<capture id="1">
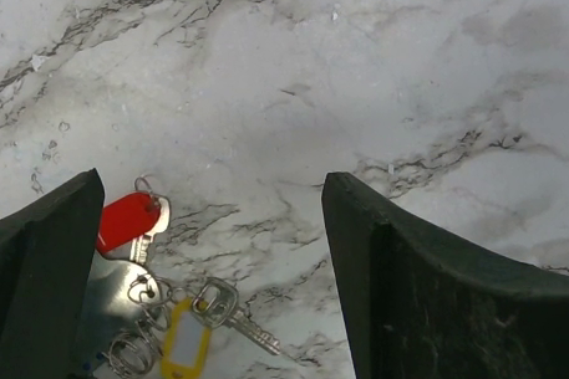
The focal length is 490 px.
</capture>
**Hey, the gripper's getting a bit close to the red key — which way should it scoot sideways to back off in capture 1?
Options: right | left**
right

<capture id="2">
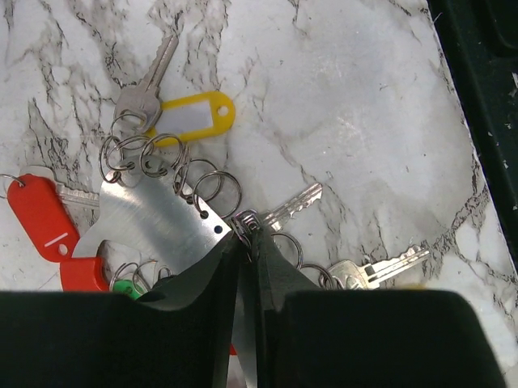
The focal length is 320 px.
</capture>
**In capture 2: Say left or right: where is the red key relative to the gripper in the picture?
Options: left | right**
left

